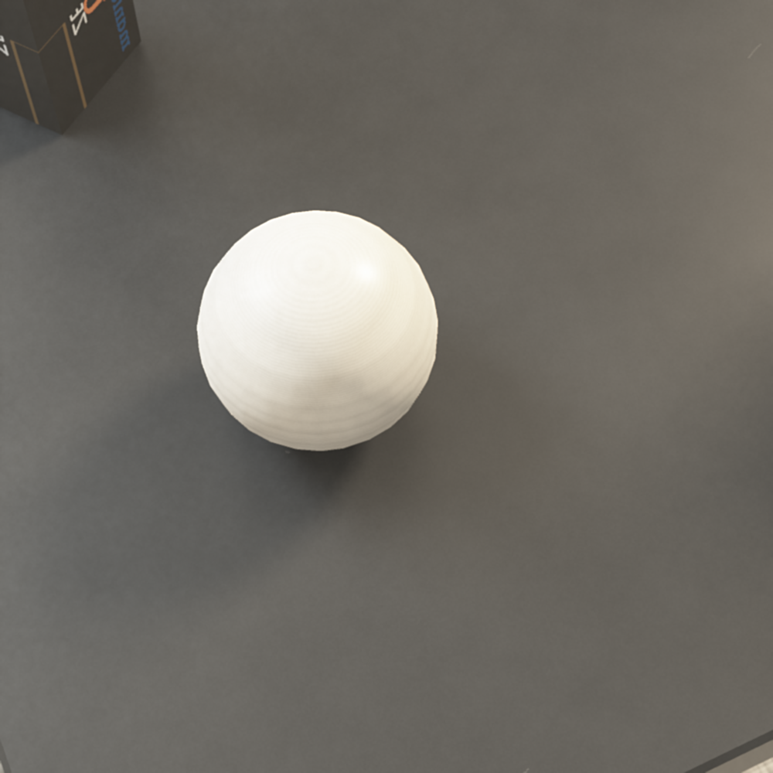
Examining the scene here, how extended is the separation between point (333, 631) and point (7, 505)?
0.10 metres

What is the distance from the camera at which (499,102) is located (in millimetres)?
506

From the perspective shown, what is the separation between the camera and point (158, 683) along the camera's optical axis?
40.5 cm

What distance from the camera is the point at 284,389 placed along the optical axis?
1.291ft

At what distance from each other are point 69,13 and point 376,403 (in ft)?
0.56

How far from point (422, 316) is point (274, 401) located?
0.05 m

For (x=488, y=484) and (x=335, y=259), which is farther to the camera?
(x=488, y=484)

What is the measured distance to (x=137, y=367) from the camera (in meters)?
0.46

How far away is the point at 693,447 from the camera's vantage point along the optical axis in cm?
44.1

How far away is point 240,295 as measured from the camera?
0.40 meters

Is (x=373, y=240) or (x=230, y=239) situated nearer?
(x=373, y=240)

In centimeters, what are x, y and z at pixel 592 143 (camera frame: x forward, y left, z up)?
(49.8, -6.8, 8.0)

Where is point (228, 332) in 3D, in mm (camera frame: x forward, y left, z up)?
(397, 42, 14)

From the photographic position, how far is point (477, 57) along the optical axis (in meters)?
0.52

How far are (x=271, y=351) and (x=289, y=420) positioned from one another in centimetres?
2.1

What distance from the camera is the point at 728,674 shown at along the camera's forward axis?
40.6 cm
